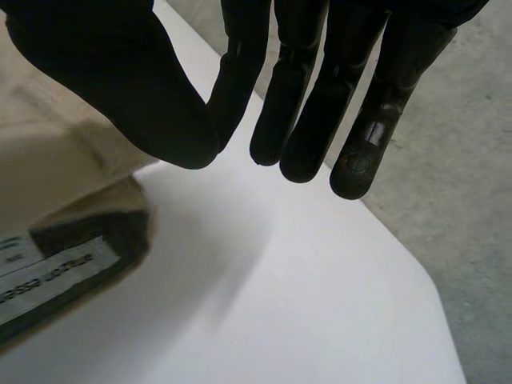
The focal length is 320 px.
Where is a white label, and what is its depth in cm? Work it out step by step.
Position in the image: (34, 284)
Endpoints: (44, 260), (60, 293)
Apparent size = √((60 - 44)² + (293 - 260)²) = 37 px
Physical size ≈ 1.6 cm
Depth = focal length × physical size / apparent size = 320 × 1.6 / 37 = 13.8 cm
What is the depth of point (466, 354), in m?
0.599
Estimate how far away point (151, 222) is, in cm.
19.8
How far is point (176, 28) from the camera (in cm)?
51.0
